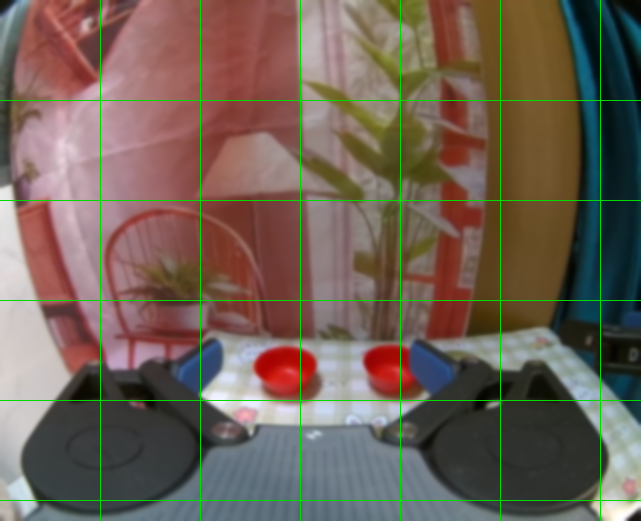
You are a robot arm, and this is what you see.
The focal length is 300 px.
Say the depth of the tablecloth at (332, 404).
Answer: 514 mm
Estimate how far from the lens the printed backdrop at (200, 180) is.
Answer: 570 mm
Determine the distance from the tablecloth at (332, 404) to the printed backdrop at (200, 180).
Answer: 509 mm
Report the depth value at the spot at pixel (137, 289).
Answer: 681 mm
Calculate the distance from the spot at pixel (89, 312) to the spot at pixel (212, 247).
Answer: 470 mm
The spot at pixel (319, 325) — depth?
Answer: 752 mm
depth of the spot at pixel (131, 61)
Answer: 446 mm
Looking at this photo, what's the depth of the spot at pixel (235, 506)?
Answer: 37 mm
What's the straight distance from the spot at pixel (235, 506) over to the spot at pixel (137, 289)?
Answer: 786 mm
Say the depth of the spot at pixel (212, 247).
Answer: 642 mm
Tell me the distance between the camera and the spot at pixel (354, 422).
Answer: 469 mm
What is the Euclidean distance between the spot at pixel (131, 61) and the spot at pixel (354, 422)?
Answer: 861 mm
